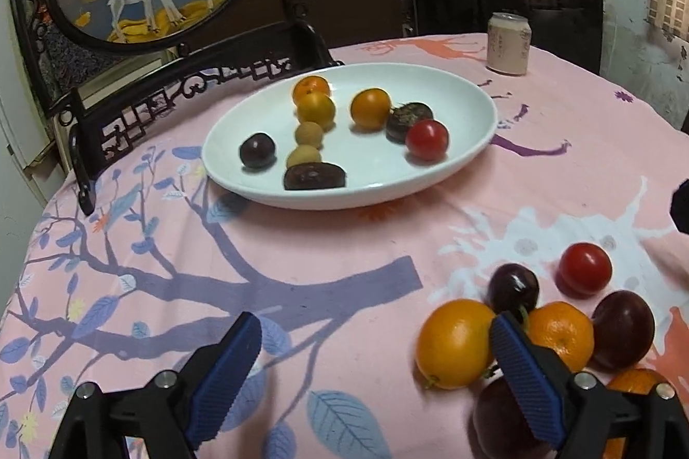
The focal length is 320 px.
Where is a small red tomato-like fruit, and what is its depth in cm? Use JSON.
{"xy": [427, 141], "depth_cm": 21.6}
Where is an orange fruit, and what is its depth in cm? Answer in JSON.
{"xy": [453, 355], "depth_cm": 11.3}
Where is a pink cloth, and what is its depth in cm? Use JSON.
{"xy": [134, 285], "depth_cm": 17.9}
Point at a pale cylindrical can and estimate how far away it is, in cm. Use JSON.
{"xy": [510, 33], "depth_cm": 35.5}
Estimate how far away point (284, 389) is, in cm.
13.2
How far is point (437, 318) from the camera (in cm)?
12.5
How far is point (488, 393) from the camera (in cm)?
10.6
